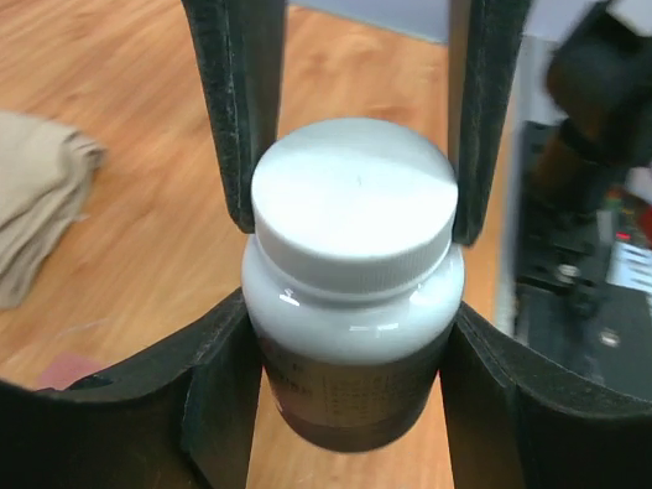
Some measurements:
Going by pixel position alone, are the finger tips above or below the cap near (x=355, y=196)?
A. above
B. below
B.

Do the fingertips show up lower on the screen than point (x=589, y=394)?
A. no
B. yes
A.

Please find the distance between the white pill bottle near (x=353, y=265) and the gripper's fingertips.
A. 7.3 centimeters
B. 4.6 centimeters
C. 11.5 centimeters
A.

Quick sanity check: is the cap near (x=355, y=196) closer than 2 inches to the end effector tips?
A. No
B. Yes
A.

